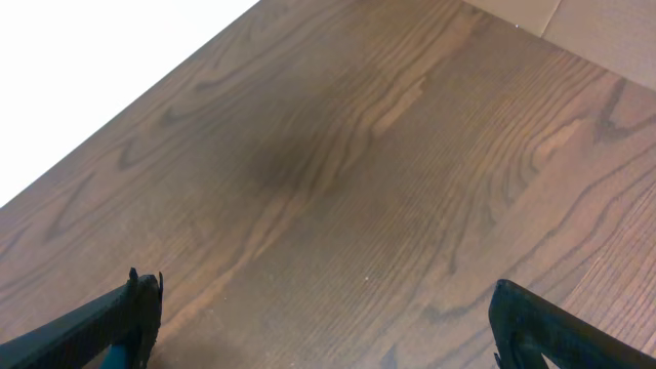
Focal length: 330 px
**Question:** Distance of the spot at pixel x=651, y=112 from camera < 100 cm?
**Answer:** yes

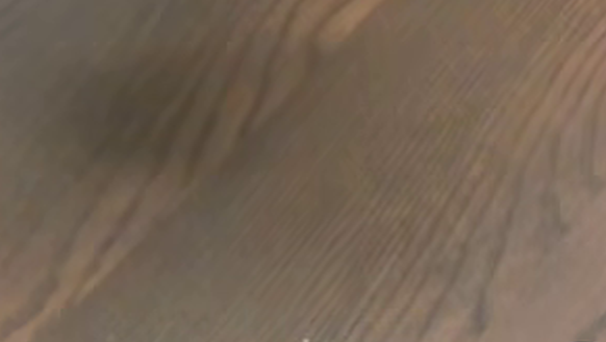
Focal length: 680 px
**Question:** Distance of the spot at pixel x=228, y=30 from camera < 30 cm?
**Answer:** no

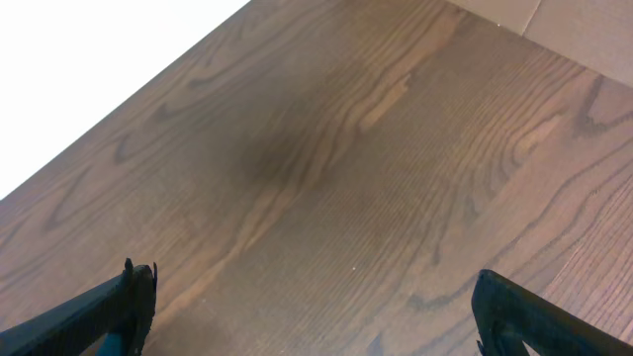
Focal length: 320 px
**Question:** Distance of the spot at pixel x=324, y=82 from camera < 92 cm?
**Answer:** yes

